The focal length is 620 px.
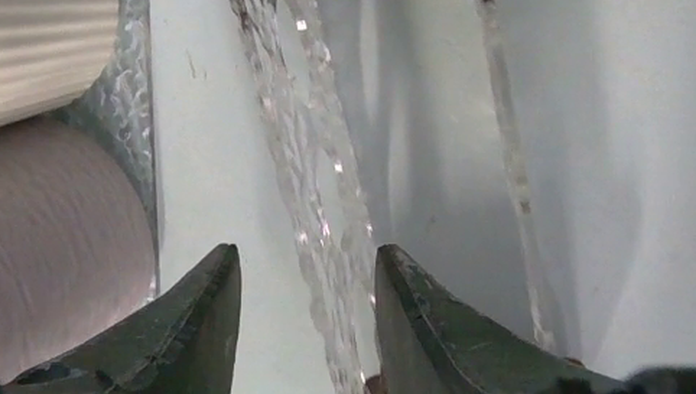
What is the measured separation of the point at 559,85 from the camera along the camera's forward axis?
20.0 cm

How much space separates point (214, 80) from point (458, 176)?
9.4 cm

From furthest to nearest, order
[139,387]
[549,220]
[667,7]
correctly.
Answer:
[549,220] > [667,7] > [139,387]

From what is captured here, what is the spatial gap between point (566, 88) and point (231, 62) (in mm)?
114

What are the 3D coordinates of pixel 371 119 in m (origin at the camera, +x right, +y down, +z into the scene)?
(0.008, -0.027, 0.216)

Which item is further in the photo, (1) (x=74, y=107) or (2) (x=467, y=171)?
(1) (x=74, y=107)

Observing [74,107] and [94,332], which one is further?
[74,107]

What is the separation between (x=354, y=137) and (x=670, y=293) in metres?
0.117

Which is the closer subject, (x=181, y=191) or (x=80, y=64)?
(x=80, y=64)

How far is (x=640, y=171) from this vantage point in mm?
202

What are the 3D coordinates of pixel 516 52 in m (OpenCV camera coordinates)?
(0.053, -0.046, 0.200)

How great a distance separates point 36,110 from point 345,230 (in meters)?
0.117

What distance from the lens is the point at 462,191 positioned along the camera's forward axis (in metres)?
0.216

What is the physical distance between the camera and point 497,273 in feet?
0.727

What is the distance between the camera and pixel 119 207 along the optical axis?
0.224m

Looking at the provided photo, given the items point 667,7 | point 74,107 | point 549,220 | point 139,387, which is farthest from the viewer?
point 74,107

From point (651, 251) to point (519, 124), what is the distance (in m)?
0.060

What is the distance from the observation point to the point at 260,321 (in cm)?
24.9

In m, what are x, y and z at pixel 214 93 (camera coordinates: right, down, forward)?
(-0.049, -0.038, 0.226)

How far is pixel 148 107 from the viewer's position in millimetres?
231

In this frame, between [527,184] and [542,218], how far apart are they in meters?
0.013

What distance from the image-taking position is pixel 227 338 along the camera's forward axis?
0.119m

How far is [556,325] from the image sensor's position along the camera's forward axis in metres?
0.223
